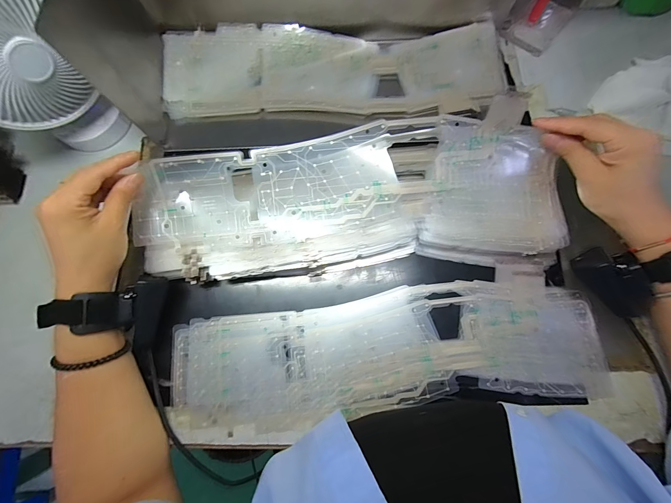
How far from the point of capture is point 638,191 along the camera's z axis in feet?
0.840

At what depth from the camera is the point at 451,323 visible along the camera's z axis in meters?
0.334

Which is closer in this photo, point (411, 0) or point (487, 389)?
point (487, 389)

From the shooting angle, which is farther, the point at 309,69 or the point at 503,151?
the point at 309,69

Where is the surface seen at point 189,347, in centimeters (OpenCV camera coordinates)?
(-16.6, 10.9, 33.8)

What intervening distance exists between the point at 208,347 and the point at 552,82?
0.563 metres

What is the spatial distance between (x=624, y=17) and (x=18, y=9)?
0.728 metres

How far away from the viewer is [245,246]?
0.325m

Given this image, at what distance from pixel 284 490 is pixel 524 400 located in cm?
25.4

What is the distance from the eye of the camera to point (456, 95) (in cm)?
39.1

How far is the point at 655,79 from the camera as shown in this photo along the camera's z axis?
35.0 cm

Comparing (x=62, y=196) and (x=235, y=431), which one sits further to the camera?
(x=235, y=431)

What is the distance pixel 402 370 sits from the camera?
0.323m

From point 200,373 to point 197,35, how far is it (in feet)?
1.449

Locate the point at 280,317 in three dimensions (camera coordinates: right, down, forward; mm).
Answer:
(-63, 76, 343)

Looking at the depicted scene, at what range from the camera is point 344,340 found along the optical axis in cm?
33.1

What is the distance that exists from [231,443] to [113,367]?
0.463ft

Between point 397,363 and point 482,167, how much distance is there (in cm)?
23.1

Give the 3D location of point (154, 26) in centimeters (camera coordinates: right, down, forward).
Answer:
(-24.5, -30.5, 40.3)

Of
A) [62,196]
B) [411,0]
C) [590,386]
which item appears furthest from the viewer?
[411,0]

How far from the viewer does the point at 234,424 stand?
0.318 metres

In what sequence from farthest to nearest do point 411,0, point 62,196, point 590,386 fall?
point 411,0, point 590,386, point 62,196

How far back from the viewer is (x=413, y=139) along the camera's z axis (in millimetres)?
340
